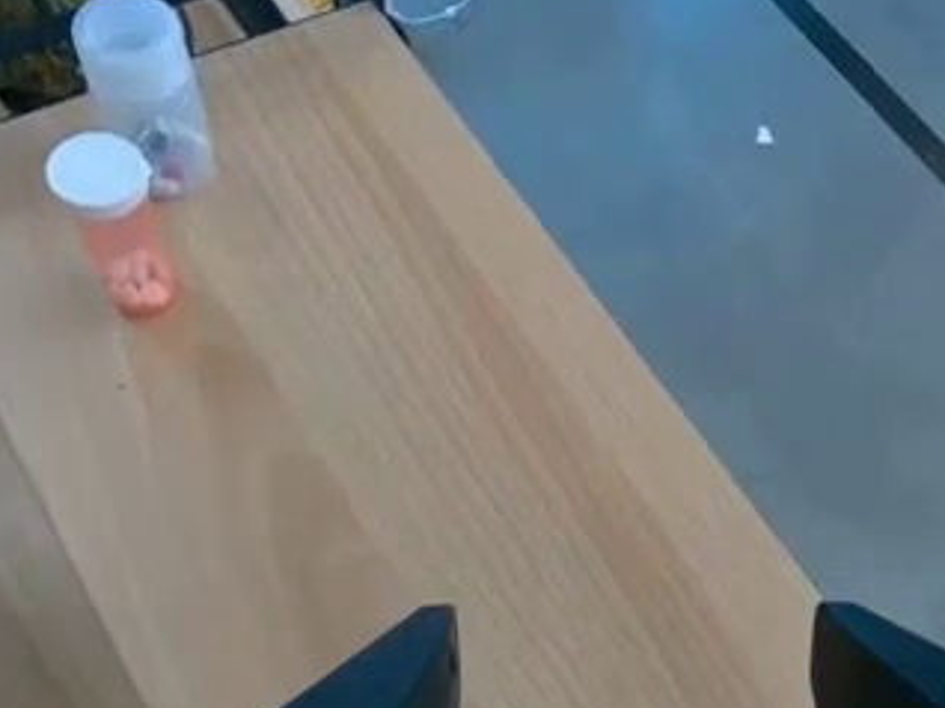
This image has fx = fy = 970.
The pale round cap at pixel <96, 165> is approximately 2.7 centimetres in width.
